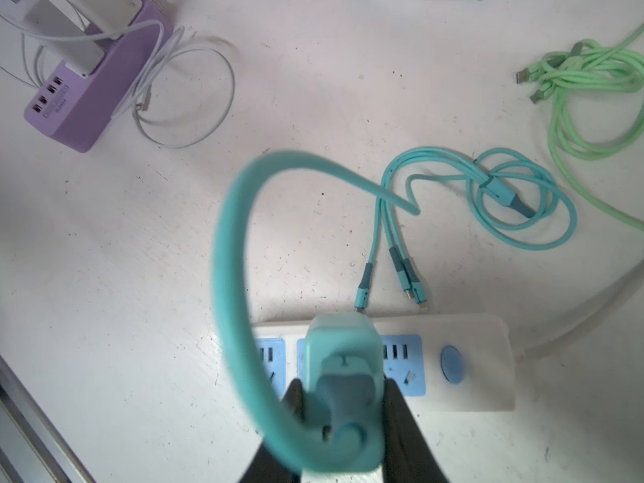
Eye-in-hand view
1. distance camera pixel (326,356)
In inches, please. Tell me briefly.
Pixel (326,356) sits about 3.4 in away.
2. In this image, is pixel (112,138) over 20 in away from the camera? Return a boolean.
false
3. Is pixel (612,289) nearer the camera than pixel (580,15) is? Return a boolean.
true
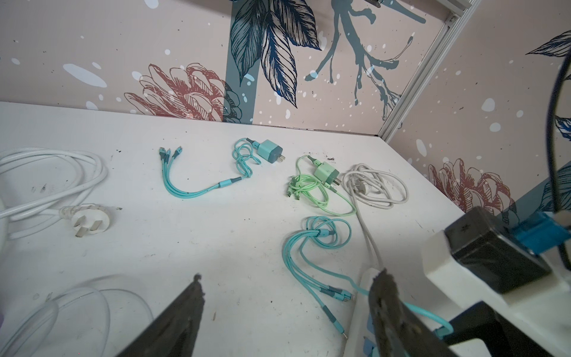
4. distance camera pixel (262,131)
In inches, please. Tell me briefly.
Pixel (262,131) sits about 21.9 in away.
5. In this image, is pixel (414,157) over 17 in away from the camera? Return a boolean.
true
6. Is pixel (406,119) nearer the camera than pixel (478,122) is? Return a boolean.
false
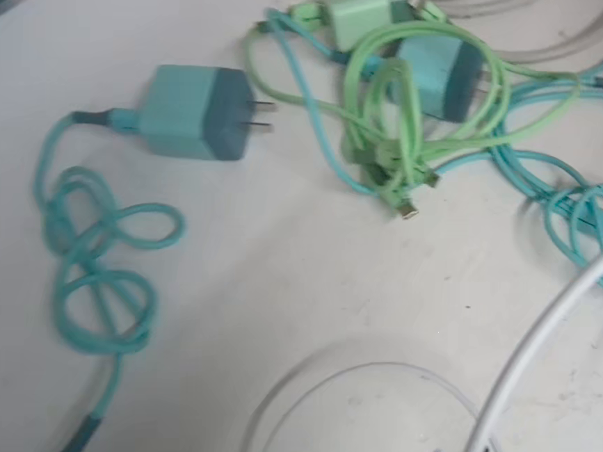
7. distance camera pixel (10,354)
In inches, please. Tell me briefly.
Pixel (10,354) sits about 10.2 in away.
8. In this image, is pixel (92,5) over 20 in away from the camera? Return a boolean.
false
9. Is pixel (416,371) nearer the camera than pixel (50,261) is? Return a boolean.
true
